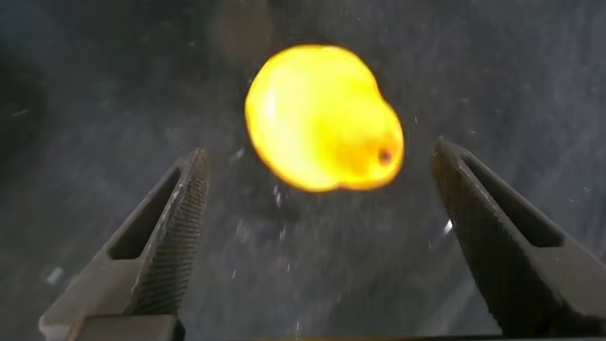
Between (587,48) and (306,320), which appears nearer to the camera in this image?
(306,320)

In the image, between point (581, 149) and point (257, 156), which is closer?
point (257, 156)

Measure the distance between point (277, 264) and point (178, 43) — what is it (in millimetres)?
143

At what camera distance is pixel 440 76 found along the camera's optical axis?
23.1cm

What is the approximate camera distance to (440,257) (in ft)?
0.858

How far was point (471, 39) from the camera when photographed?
236mm

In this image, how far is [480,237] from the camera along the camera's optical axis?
9.4cm

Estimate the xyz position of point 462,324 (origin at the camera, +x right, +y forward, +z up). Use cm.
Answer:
(13.9, 28.5, -13.5)

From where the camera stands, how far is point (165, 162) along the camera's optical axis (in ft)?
0.559

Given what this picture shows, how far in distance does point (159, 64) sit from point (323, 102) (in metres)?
0.089

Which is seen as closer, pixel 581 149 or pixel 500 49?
pixel 500 49

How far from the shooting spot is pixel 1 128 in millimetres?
141

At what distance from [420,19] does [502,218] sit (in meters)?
0.176

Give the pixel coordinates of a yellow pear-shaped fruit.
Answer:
(320, 117)

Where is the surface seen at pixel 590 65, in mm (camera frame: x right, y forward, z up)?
(256, 290, 94)

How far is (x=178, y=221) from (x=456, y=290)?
0.849ft

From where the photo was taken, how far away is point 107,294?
0.229ft

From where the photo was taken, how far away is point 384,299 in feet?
0.811
